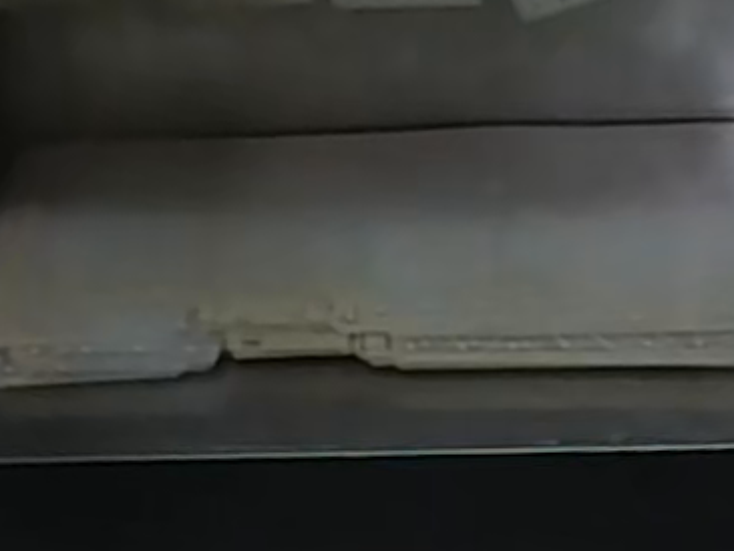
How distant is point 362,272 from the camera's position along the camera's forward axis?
1.456 feet

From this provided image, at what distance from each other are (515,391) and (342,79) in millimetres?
170

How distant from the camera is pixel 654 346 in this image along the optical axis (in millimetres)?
410

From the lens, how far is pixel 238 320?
0.438 metres

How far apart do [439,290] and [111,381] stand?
12.4 cm

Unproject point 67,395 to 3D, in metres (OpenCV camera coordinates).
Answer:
(-0.107, 0.044, 0.434)

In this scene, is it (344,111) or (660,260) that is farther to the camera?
(344,111)

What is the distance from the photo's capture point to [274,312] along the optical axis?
43.9 cm

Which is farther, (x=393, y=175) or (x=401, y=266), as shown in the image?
(x=393, y=175)

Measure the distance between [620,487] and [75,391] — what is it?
200 millimetres

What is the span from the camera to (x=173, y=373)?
0.432 metres

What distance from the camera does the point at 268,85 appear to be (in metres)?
0.509

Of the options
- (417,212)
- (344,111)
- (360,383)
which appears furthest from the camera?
(344,111)

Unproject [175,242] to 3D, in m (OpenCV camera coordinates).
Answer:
(-0.075, -0.013, 0.474)

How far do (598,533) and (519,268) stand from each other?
116mm

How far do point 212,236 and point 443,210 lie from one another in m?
0.093

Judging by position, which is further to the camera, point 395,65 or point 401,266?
point 395,65

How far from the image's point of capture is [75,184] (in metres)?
0.509

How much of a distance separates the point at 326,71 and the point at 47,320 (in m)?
0.156

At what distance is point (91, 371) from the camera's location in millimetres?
435

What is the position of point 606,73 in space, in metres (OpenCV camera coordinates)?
(0.104, -0.088, 0.496)

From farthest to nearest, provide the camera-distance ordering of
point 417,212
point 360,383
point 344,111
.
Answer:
point 344,111, point 417,212, point 360,383

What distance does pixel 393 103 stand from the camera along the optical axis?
517mm
